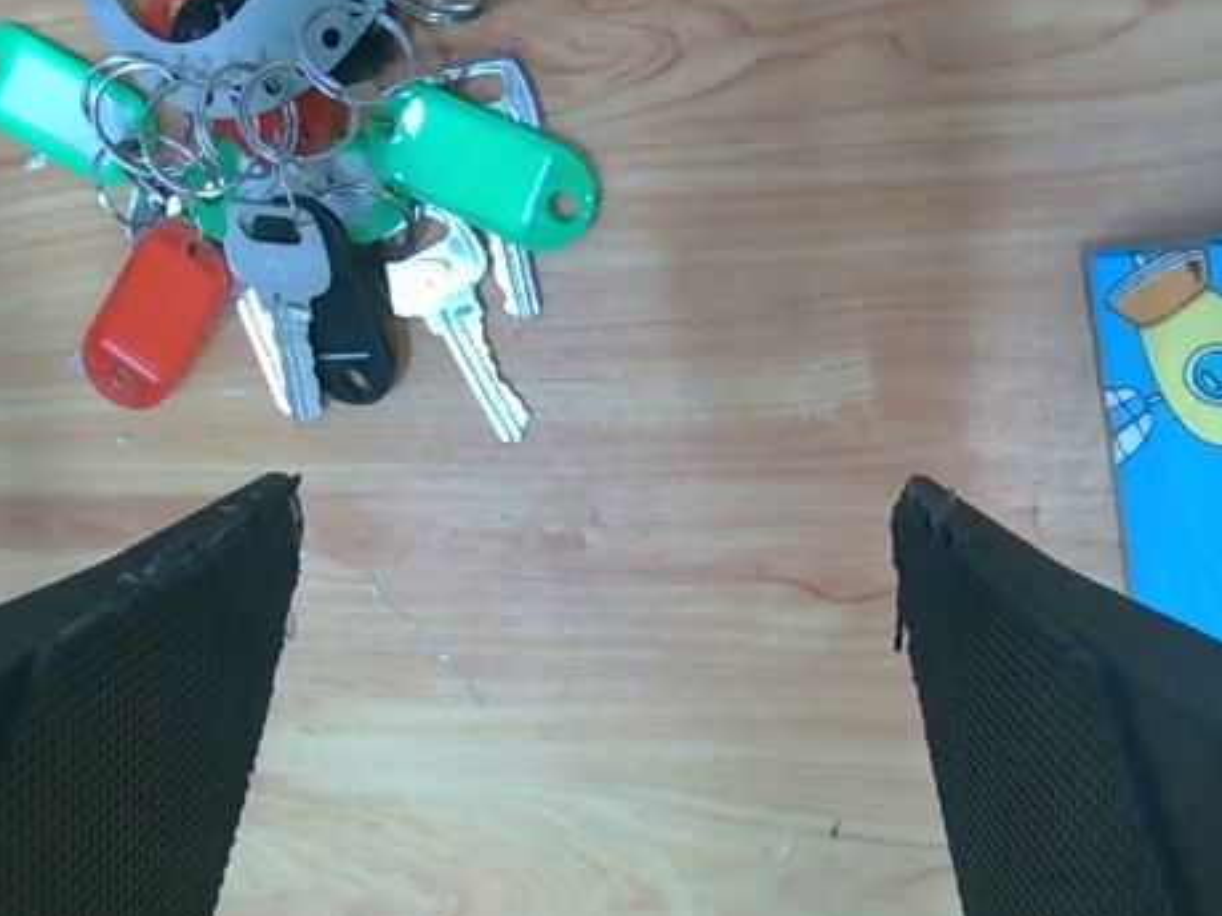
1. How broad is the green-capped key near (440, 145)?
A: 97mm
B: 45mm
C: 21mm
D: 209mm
C
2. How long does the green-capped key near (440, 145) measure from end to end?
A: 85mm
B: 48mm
B
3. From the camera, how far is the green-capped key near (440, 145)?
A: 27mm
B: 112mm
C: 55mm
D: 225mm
D
